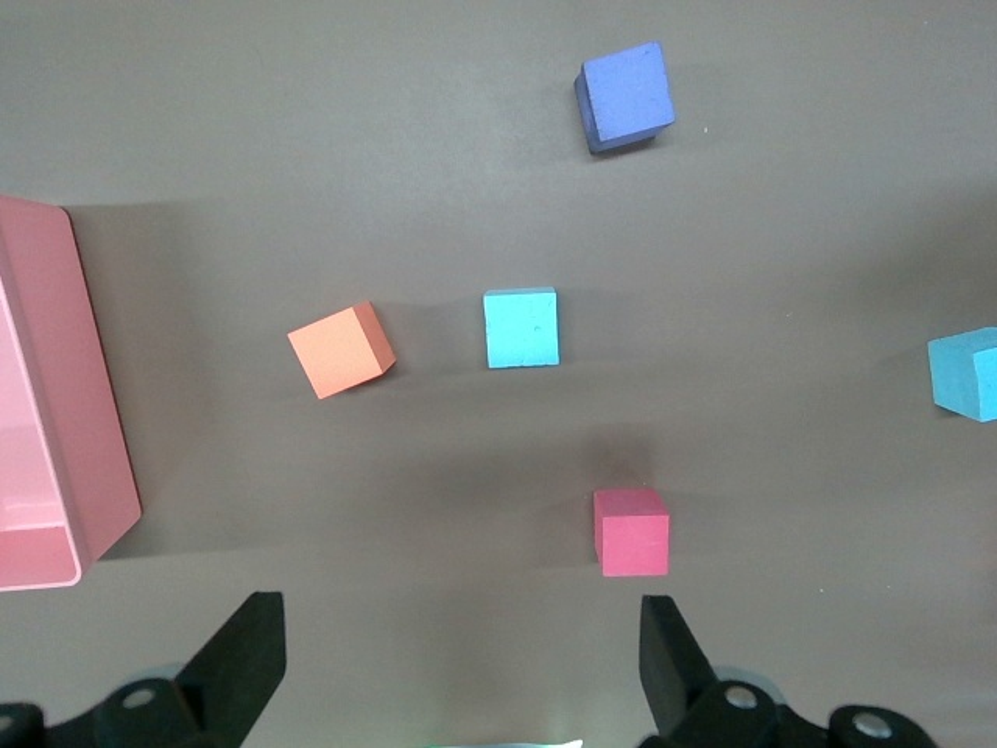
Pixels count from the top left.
Forward gap along the gripper's pointing direction between gripper tips and the orange cube?
Options: 8.4 inches | 13.2 inches | 20.9 inches | 33.0 inches
13.2 inches
In the picture from the camera on the wrist, what's the up/down difference between the orange cube and the gripper's direction line?
Options: down by 2.3 inches | up by 2.3 inches
up by 2.3 inches
